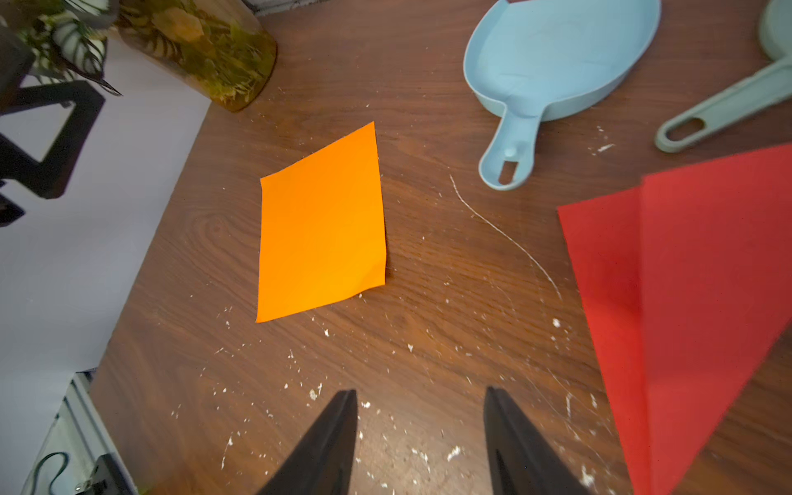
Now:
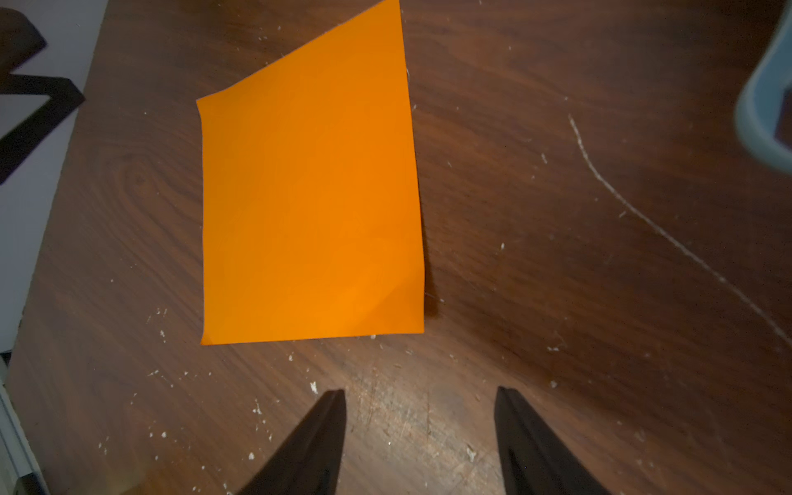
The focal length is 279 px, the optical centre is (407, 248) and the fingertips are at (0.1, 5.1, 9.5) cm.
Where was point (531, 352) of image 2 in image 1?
[436, 287]
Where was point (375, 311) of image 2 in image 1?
[360, 281]
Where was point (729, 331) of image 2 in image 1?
[514, 261]
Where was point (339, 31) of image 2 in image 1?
[344, 139]
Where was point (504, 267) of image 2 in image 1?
[424, 248]
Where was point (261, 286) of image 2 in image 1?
[296, 279]
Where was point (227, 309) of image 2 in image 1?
[274, 296]
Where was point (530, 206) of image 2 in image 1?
[435, 217]
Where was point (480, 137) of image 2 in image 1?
[412, 187]
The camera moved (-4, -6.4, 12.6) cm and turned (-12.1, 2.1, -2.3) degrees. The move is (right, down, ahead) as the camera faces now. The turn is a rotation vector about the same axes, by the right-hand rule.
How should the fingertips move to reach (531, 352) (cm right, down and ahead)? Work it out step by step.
Same point in image 1: (436, 287)
Lens distortion: small
Without the rotation = (436, 287) rotated by (12.1, -2.1, 2.3) degrees = (425, 229)
Parallax in y = 229 - 352 = -123 px
Pixels from centre = 229 - 248 = -19 px
Depth = (focal length · move down - pixels from centre · move ahead) / parallax = (279 · (-6.4) - (-19) · 12.6) / (-123) = (-1785.6 - (-239.4)) / (-123) = -1546.2 / (-123) = 12.6 cm
Right of the camera ≈ 5.6 cm
Down from the camera ≈ 4.4 cm
From the fingertips = (right, down, depth) - fingertips = (5.6, 4.4, 12.6) - (0.1, 5.1, 9.5) = (5.5, -0.7, 3.1) cm
Is that point where the fingertips would close? no
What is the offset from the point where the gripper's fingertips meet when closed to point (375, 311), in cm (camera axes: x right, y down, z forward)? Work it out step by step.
Same point in image 1: (360, 281)
Lens distortion: small
Without the rotation = (360, 281) rotated by (12.1, -2.1, 2.3) degrees = (349, 220)
Parallax in y = 220 - 311 = -91 px
Pixels from centre = 220 - 248 = -28 px
Depth = (focal length · move down - pixels from centre · move ahead) / parallax = (279 · (-6.4) - (-28) · 12.6) / (-91) = (-1785.6 - (-352.8)) / (-91) = -1432.8 / (-91) = 15.7 cm
Right of the camera ≈ -1.8 cm
Down from the camera ≈ 3.3 cm
From the fingertips = (right, down, depth) - fingertips = (-1.8, 3.3, 15.7) - (0.1, 5.1, 9.5) = (-1.9, -1.8, 6.2) cm
Is that point where the fingertips would close? no
